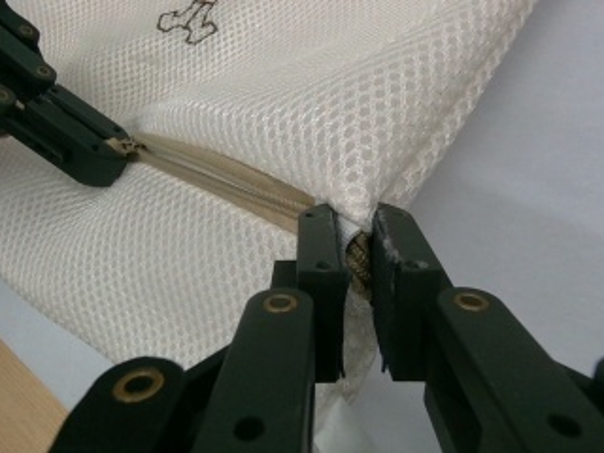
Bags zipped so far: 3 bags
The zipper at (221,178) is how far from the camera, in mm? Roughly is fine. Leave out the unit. 167
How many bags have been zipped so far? So far, 3 bags have been zipped.
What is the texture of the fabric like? The fabric has a mesh texture with lots of tiny holes in a honeycomb-like pattern.
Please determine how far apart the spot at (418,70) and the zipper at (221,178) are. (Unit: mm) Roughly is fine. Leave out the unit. 84
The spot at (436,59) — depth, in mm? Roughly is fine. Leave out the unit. 134
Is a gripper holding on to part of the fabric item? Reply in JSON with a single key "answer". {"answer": "yes"}
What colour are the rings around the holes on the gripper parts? Brass or gold
